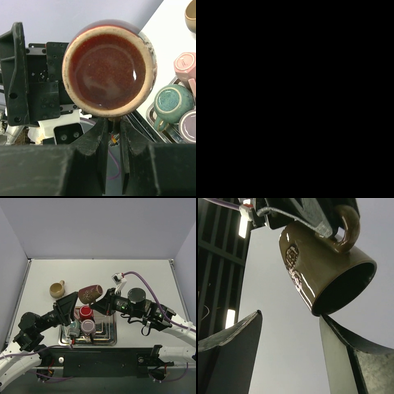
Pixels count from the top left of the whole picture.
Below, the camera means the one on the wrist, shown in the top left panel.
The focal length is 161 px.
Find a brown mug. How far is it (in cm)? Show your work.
Pixel: (109, 67)
Edges: (66, 50), (150, 91)
Apparent size = √((150 - 66)² + (91 - 50)²) = 93 px
True size ≈ 5.7 cm
Depth = focal length · true size / apparent size = 161 · 5.7 / 93 = 9.9 cm
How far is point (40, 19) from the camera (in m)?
0.55
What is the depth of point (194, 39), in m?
0.52
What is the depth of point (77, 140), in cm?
8.3
